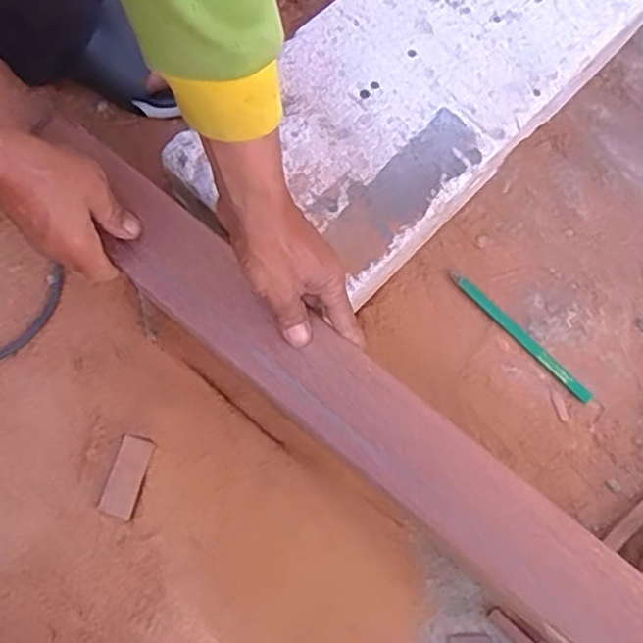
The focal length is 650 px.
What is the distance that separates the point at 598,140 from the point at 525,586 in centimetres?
44.8

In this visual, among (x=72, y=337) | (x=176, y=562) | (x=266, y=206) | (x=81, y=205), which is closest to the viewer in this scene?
(x=266, y=206)

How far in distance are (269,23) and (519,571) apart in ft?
1.209

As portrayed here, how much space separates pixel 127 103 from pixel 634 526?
0.619 m

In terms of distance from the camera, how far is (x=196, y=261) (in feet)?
1.569

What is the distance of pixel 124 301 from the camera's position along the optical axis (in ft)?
1.931

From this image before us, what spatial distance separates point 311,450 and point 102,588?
204 millimetres

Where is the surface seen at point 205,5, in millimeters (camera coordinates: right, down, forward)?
(-52, -140, 288)

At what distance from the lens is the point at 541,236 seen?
63.0 centimetres

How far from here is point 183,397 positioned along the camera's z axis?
0.567 m

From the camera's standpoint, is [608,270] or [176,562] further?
[608,270]

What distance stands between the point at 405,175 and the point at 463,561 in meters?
0.322

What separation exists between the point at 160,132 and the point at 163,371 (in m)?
0.262

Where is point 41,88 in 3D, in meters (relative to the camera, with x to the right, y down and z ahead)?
(-0.291, -0.242, 0.675)

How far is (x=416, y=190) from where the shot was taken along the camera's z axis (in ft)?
1.716

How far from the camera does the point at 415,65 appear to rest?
55.5 centimetres

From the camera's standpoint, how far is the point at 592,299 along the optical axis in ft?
2.033

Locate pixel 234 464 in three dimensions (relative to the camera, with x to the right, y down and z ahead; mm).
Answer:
(-74, 121, 549)

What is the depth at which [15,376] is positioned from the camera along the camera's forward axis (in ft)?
1.918

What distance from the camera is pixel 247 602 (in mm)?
525

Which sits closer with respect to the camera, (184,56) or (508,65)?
(184,56)

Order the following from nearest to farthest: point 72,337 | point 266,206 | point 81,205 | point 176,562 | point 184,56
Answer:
point 184,56 → point 266,206 → point 81,205 → point 176,562 → point 72,337
